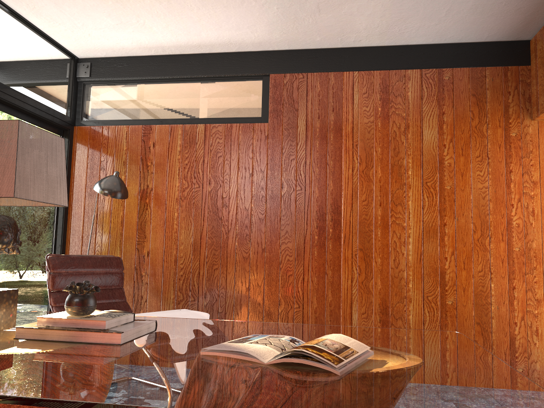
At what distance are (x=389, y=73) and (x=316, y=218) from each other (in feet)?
4.16

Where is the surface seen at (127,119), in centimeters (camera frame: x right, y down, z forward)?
(-123, -72, 400)

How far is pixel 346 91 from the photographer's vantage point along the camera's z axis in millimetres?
3722

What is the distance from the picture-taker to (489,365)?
1303 millimetres

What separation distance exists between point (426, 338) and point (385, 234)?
1.90 meters

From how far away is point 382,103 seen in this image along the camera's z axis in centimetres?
367

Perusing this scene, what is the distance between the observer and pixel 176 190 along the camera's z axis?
12.6 ft

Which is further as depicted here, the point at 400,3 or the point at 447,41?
the point at 447,41

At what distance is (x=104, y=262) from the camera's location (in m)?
3.42

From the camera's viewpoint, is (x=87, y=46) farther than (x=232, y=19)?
Yes

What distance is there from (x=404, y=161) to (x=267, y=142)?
1.07 meters

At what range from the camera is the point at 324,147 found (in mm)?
3701

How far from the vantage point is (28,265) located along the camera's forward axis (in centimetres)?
357

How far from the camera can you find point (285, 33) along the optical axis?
3.55m

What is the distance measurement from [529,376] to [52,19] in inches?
168

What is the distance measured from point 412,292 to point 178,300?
5.92 ft

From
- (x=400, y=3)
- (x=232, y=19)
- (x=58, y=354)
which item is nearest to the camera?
(x=58, y=354)

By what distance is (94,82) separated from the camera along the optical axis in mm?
4085

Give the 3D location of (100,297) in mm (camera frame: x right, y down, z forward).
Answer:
(-1205, 657, 3302)

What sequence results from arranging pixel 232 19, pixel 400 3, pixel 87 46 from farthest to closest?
pixel 87 46 → pixel 232 19 → pixel 400 3

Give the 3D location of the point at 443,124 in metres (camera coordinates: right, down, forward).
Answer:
(1.31, -0.61, 3.58)

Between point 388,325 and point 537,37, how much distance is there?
2362 mm

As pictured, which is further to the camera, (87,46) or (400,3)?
(87,46)
